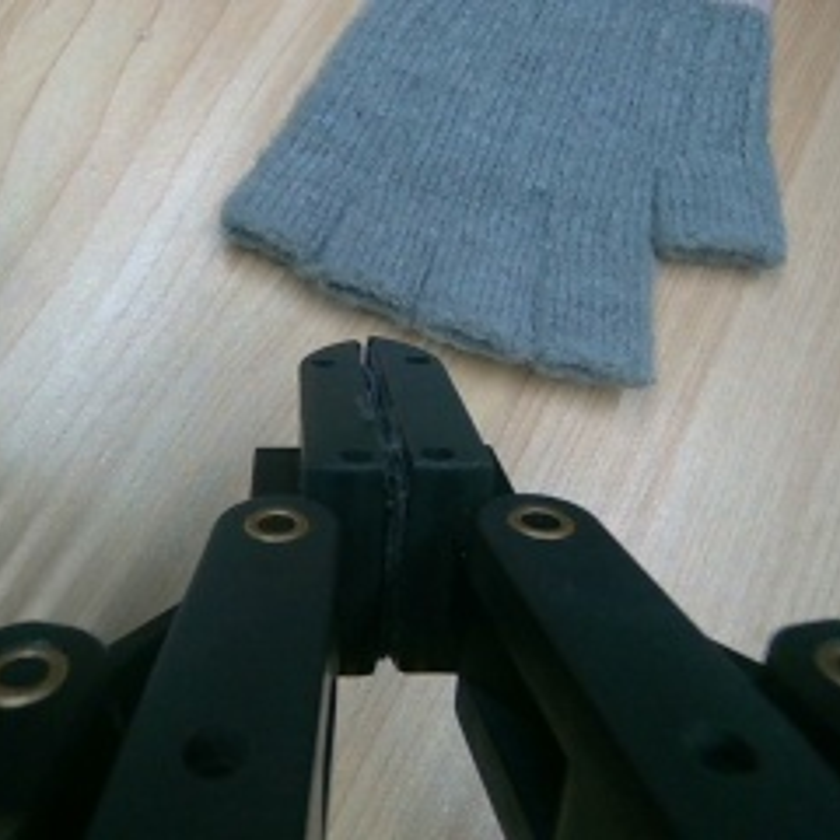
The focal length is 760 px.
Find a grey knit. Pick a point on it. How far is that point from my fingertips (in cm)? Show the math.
Where the fingertips would meet: at (379, 433), depth ≈ 11.2 cm
Grey knit: at (519, 145), depth ≈ 17.5 cm
Forward = object depth - fingertip depth = 17.5 - 11.2 = 6.3 cm
Right of the fingertips ≈ 3.8 cm
Down from the fingertips ≈ -6.6 cm
Total distance = √(forward² + right² + down²) = √(6.3² + 3.8² + (-6.6)²) = 9.9 cm
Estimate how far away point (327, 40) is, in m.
0.186
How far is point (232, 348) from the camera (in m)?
0.154
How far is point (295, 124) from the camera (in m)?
0.172
